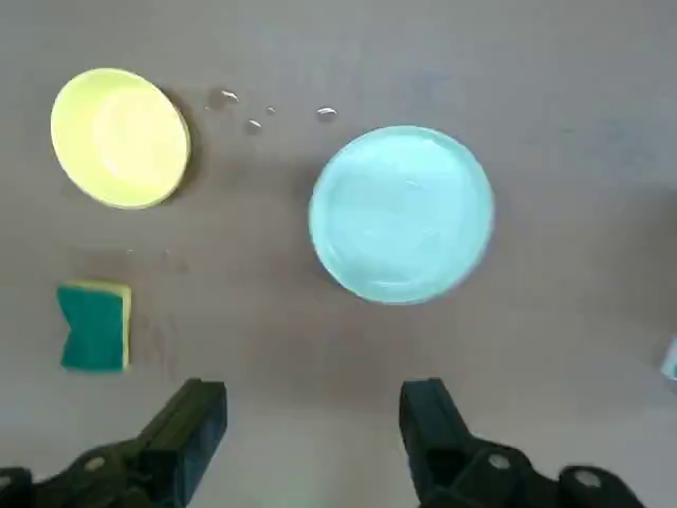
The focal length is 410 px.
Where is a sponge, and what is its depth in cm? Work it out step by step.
Pixel: (95, 325)
Edge pixels: (94, 280), (94, 372)
Span in the image = 372 - 280 = 92 px
True span ≈ 10.6 cm
Distance = focal length * true span / span in the image = 410 * 10.6 / 92 = 47.2 cm
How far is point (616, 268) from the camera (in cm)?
45.3
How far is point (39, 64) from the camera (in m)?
0.382
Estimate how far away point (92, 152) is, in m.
0.393
